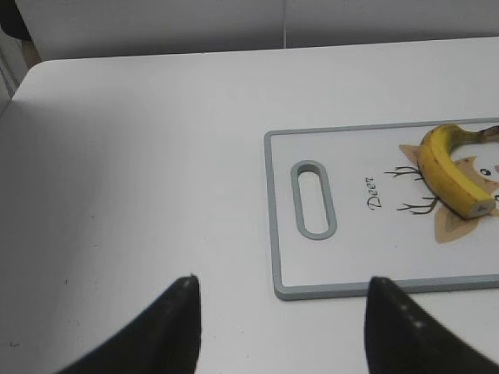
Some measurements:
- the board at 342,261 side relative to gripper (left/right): right
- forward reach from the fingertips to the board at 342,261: 0.26m
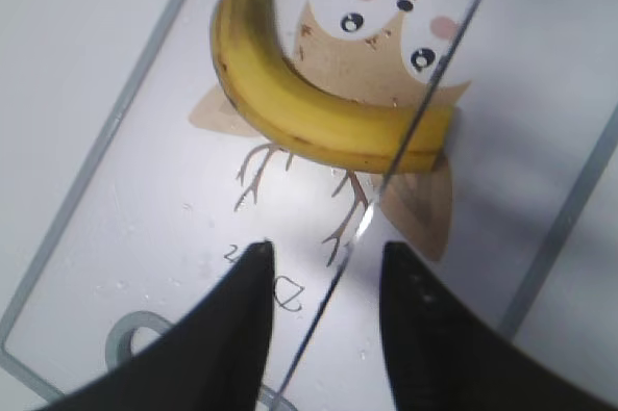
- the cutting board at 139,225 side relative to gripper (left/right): left
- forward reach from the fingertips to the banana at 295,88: 0.12m
